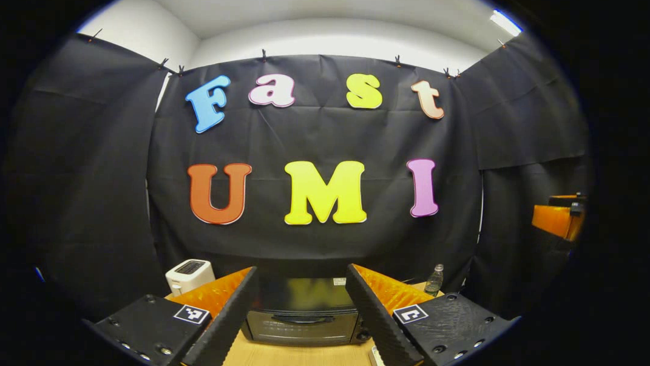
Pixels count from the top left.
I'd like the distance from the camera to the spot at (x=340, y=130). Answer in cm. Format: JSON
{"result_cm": 79.7}
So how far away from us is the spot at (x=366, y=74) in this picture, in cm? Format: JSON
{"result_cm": 84.7}
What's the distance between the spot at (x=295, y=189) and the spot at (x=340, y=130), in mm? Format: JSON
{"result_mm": 340}
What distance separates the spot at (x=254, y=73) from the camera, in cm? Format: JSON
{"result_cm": 78.3}
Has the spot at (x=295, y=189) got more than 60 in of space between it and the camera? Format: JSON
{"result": false}
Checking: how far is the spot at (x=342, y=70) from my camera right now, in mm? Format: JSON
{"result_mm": 837}
